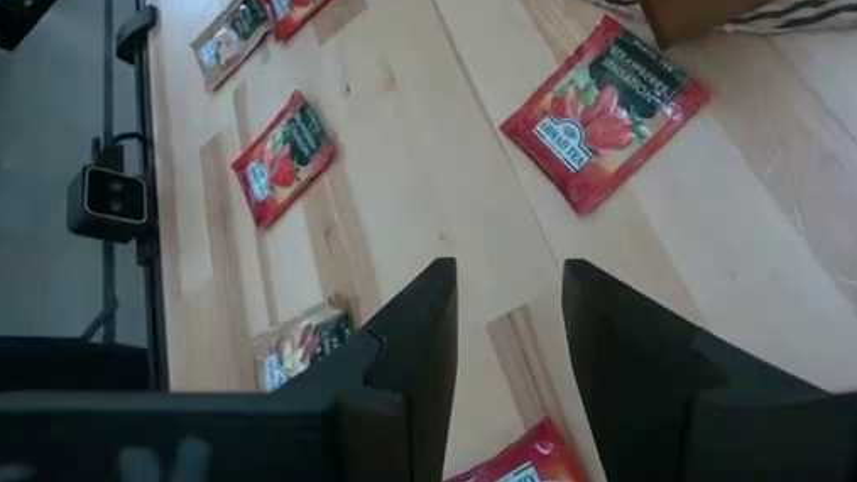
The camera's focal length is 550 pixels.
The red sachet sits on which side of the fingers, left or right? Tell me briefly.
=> The red sachet? right.
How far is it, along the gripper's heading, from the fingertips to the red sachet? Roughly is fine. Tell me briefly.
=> 150 millimetres in the pointing direction.
